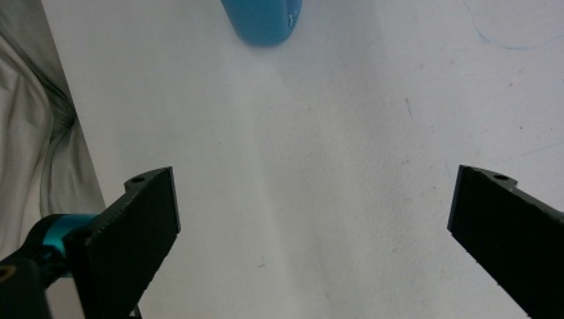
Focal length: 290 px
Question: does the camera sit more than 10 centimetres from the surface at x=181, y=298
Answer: yes

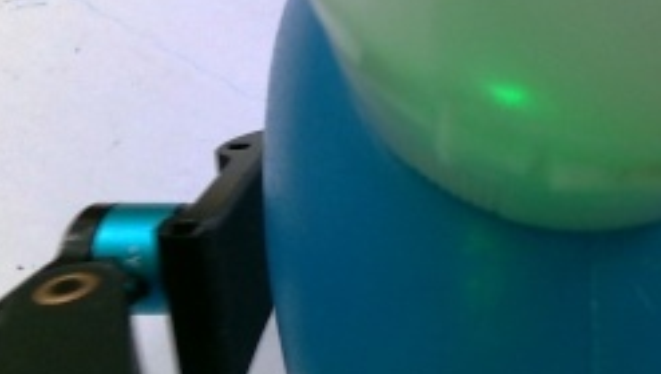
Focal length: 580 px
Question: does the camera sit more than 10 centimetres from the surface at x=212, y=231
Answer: no

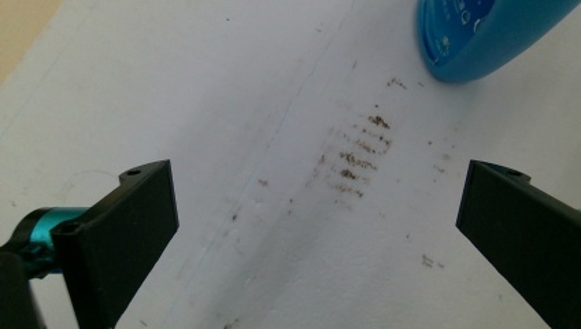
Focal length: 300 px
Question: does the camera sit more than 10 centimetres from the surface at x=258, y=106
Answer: yes

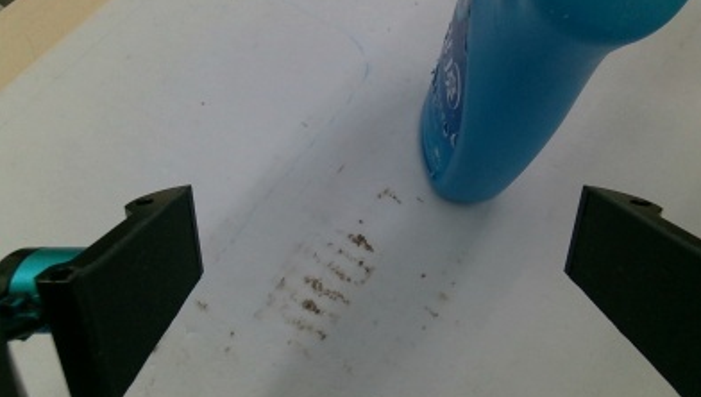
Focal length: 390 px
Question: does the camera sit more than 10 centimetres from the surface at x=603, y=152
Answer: yes

